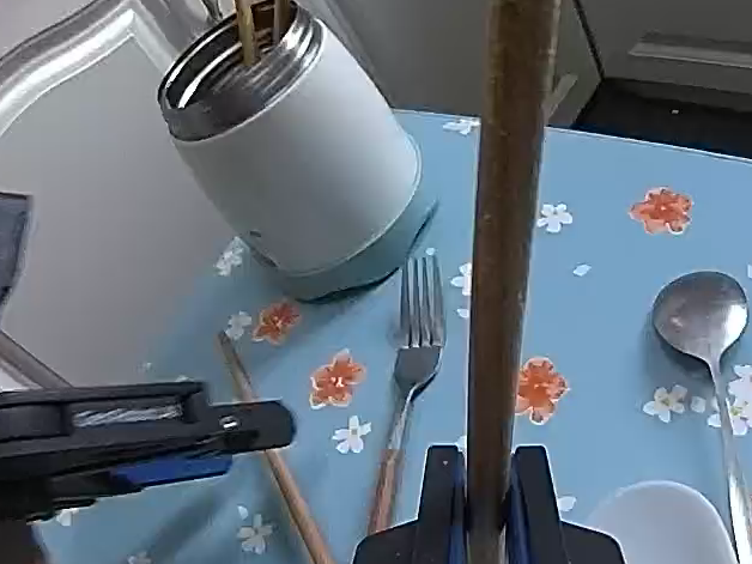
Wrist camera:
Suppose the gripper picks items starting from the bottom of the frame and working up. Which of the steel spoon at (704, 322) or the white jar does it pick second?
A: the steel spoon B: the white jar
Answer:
B
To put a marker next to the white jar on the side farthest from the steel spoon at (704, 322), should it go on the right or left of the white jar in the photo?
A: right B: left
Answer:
B
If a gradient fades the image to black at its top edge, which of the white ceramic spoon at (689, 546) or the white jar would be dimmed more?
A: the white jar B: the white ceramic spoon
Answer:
A
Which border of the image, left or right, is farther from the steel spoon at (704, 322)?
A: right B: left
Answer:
B
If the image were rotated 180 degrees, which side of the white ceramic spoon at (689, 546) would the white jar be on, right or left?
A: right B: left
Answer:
A
